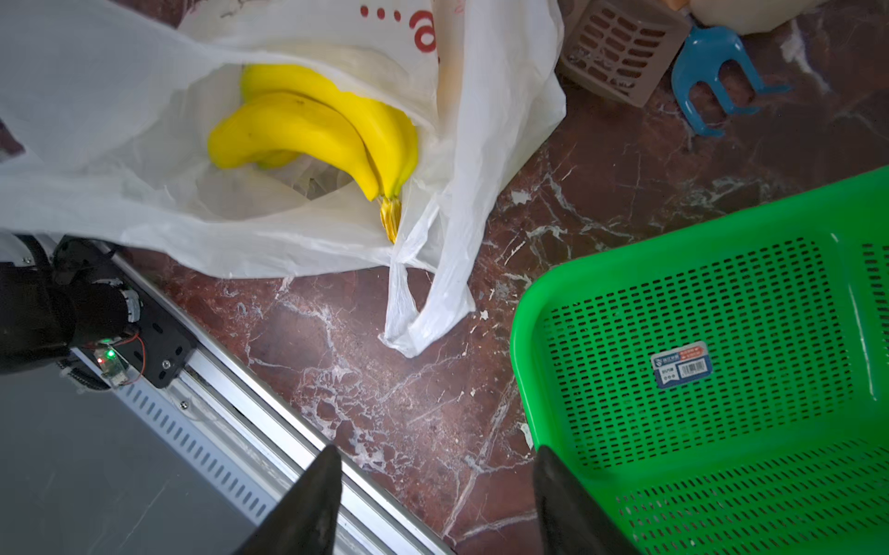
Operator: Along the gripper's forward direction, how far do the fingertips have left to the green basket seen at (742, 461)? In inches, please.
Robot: 5.7 in along the approach axis.
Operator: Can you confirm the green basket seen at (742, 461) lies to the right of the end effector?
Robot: Yes
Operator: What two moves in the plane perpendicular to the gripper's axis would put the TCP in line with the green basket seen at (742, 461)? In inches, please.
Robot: Shift 12.2 in to the right and 8.1 in down.
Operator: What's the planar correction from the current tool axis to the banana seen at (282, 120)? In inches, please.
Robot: The sideways and vertical offset from the gripper's axis to the banana seen at (282, 120) is 4.2 in to the left and 3.3 in up.
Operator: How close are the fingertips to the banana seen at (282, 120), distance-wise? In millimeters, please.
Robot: My estimate: 222 mm.
